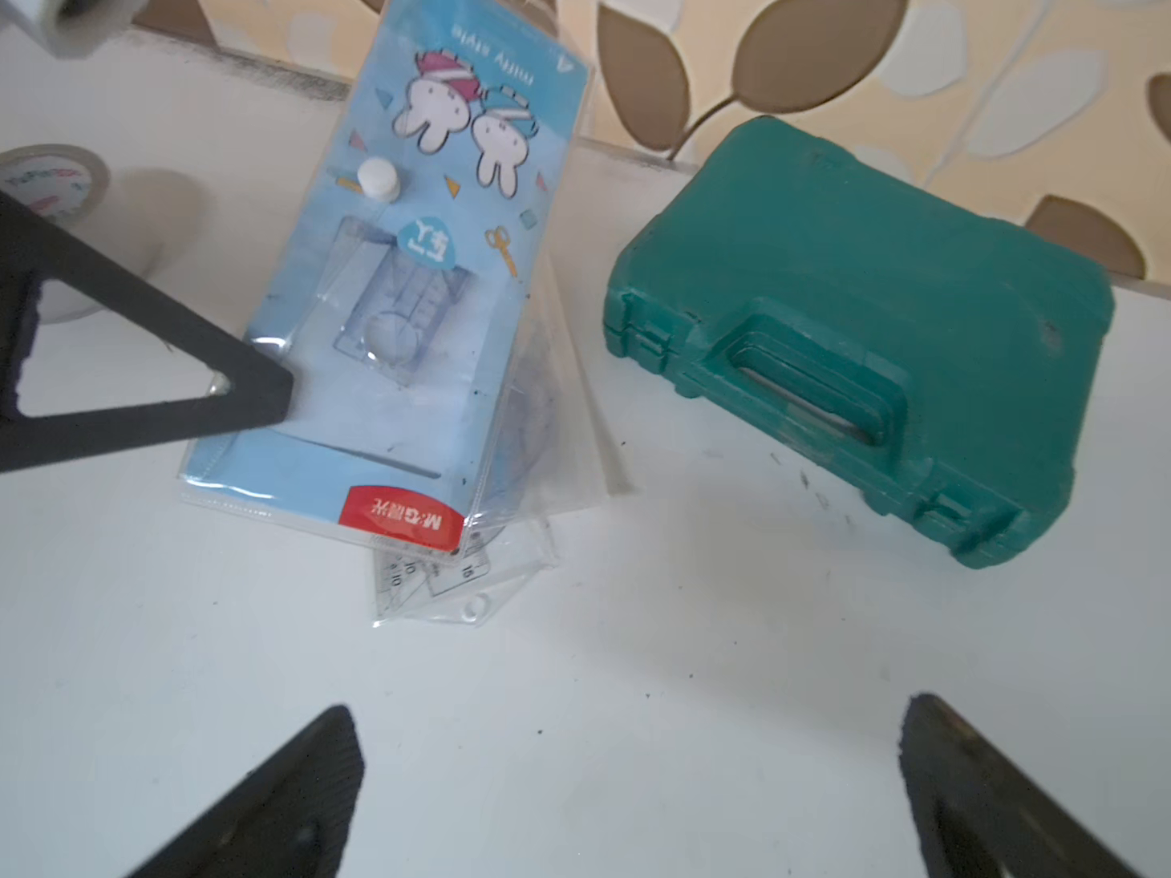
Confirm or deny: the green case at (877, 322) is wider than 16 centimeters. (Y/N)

Y.

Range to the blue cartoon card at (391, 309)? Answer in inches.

The camera is 7.6 inches from the blue cartoon card at (391, 309).

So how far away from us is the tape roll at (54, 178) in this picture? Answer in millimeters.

Looks like 357 millimeters.

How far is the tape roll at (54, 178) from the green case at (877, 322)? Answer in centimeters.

Roughly 52.5 centimeters in a straight line.

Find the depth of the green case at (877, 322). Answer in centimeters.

Somewhere near 27.8 centimeters.

